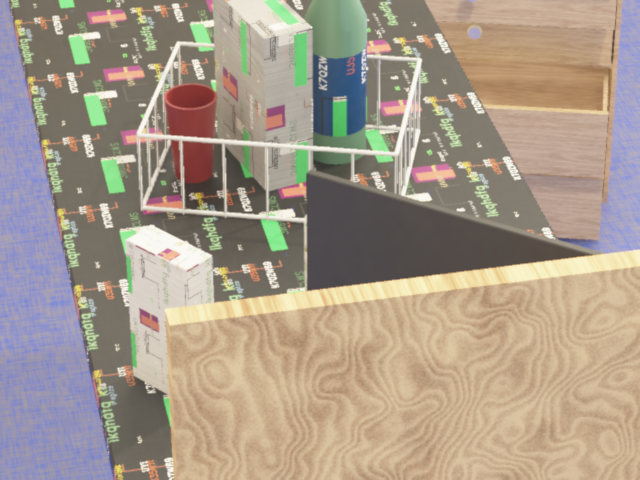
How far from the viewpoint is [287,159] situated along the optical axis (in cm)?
278.6

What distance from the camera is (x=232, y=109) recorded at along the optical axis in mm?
2833

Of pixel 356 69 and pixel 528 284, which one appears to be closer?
pixel 528 284

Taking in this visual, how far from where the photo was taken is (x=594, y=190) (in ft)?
14.290

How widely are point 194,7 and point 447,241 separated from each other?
133.6cm

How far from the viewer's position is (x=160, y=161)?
2.848 m

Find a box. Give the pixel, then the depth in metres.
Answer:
[264,86], 2.717 metres

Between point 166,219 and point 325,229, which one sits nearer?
point 325,229

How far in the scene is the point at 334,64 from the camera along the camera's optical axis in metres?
2.775

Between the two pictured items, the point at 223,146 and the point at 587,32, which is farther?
the point at 587,32

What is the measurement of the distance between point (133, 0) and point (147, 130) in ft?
1.719

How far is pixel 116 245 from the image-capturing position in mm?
2698

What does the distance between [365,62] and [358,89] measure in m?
0.034

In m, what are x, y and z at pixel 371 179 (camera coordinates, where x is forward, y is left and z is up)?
(2.821, -0.064, 0.075)

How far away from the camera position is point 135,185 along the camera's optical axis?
281.2 cm

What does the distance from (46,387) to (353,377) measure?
2.482 metres

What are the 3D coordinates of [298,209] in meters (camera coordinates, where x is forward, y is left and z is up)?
(2.763, 0.026, 0.037)

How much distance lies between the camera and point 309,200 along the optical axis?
78.97 inches
